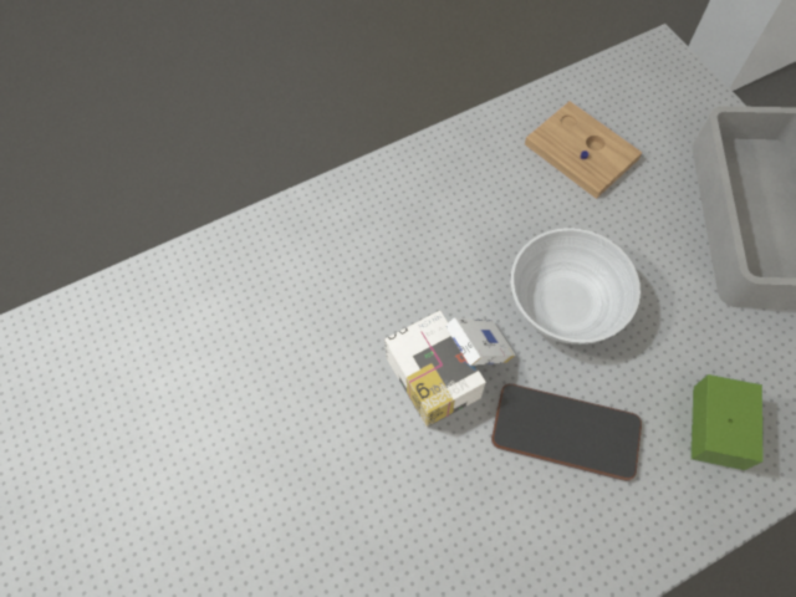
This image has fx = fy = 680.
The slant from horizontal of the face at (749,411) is 0°.
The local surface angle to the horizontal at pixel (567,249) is 57°.
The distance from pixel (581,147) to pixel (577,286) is 188 mm.
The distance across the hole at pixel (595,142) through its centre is 24 mm.
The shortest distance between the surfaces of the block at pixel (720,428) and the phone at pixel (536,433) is 51 mm.
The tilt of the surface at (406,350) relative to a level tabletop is 0°.
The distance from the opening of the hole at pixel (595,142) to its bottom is 11 mm.
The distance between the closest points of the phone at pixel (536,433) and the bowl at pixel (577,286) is 54 mm.
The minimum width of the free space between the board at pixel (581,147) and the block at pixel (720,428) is 247 mm.
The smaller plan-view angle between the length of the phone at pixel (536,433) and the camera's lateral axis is 15°.
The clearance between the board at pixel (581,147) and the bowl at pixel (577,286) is 85 mm.
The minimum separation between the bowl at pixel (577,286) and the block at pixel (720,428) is 91 mm.
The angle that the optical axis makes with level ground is 64°.
